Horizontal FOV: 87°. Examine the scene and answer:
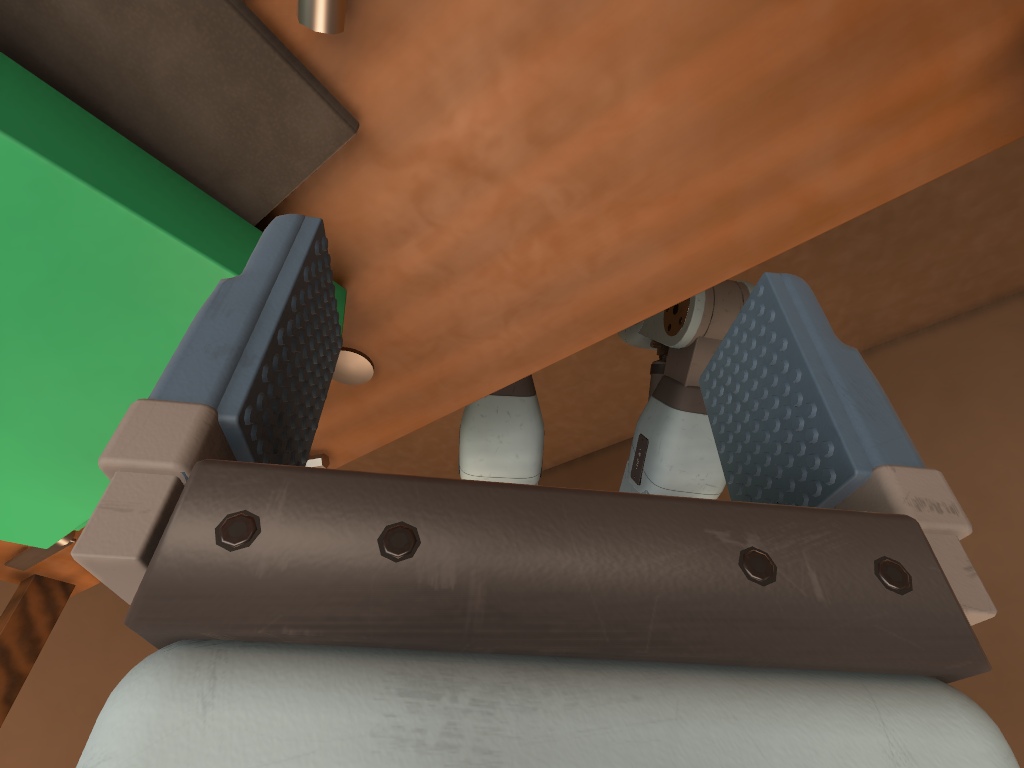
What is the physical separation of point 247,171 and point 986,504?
1614mm

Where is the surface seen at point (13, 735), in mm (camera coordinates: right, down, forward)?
(-1385, 977, 1506)

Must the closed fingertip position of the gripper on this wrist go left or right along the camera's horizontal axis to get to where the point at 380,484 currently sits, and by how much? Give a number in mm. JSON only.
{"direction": "left", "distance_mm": 22}

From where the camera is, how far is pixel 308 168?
0.316 m

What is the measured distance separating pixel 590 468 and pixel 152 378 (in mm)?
1773

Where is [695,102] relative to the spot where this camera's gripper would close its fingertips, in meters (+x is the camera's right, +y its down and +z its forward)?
(0.094, -0.136, 0.167)

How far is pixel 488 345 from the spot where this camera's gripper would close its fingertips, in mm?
316

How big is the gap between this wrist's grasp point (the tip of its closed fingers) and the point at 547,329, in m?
0.302

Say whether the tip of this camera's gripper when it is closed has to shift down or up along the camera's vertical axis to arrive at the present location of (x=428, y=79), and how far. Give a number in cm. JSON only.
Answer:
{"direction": "up", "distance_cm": 14.5}

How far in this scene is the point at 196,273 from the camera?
0.310m

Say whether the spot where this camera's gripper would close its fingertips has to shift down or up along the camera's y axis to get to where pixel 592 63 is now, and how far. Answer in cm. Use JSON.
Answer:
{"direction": "up", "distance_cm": 14.9}

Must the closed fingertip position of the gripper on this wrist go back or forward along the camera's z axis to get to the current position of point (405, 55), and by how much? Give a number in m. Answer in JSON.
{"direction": "forward", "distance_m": 0.151}

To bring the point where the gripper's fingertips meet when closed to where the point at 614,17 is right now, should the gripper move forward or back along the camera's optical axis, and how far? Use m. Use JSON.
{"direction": "forward", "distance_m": 0.137}

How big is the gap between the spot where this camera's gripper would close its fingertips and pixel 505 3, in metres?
0.213

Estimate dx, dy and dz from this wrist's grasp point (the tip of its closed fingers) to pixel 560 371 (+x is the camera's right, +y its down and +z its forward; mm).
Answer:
(147, -22, 1585)

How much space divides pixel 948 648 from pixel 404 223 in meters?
0.347

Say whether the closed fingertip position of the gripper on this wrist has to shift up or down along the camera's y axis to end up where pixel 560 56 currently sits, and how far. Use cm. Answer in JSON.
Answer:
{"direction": "up", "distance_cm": 15.2}

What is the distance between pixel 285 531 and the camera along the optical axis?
0.061 m

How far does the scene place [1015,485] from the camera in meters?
1.239

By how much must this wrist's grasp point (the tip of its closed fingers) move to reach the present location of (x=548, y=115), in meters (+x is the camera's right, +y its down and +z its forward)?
(0.014, -0.132, 0.173)
